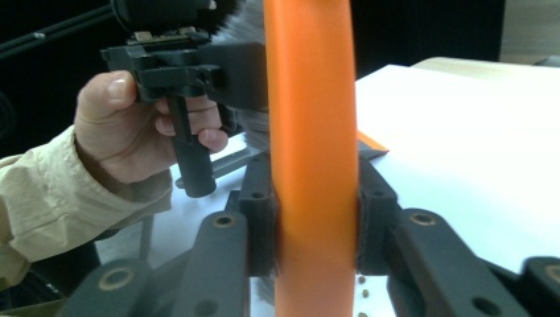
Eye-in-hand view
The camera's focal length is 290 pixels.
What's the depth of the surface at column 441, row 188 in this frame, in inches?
Roughly 10.3 in from the viewpoint.
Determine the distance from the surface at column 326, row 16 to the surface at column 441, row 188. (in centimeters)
The distance is about 24.1 cm.
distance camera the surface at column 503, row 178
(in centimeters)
The surface at column 503, row 178 sits about 24.5 cm away.
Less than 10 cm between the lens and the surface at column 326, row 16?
Yes.
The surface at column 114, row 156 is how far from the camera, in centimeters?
Depth: 20.9 cm.
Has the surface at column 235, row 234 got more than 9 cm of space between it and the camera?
No.
